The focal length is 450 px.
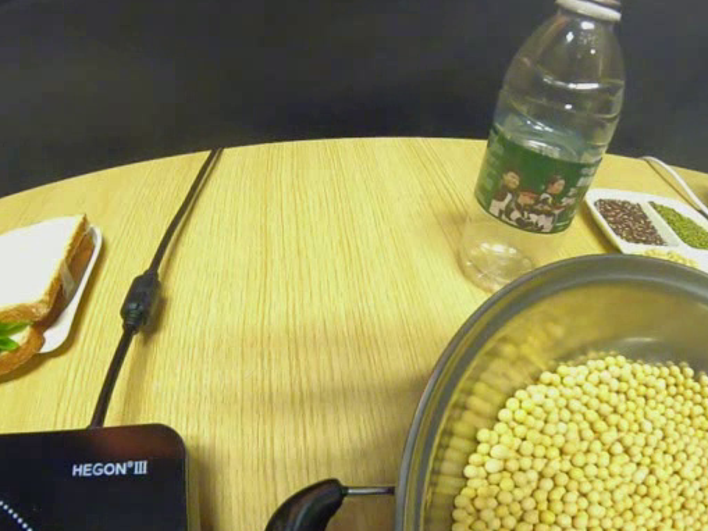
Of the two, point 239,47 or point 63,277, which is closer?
point 63,277

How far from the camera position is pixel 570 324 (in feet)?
0.691

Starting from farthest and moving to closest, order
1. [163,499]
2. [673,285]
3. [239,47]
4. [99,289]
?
[239,47] > [99,289] > [673,285] > [163,499]

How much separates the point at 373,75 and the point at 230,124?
16.8 centimetres

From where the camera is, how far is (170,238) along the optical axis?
0.321m

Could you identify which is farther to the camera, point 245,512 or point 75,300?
point 75,300

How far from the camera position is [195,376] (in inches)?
9.48

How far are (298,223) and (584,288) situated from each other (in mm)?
233

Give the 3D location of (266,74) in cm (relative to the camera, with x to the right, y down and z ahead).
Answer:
(-9.4, -24.2, 43.5)

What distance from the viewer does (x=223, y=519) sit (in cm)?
17.3

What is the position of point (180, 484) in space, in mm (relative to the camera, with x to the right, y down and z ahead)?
(-71, 94, 143)

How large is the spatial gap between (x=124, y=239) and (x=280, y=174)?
16.4 centimetres

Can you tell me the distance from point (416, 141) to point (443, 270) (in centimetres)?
24.5

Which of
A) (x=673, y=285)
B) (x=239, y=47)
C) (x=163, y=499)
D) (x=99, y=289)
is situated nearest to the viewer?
(x=163, y=499)

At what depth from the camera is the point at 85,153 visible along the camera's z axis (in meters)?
0.461

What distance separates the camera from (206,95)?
1.452 feet

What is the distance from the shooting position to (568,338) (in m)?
0.215

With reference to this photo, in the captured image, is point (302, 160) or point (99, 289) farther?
point (302, 160)

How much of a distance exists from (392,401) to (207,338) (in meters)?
0.124

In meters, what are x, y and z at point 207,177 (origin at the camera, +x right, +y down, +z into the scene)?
(-0.145, -0.107, 0.423)

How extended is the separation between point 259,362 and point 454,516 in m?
0.149

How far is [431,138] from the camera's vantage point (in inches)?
20.44

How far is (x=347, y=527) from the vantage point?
0.566 feet
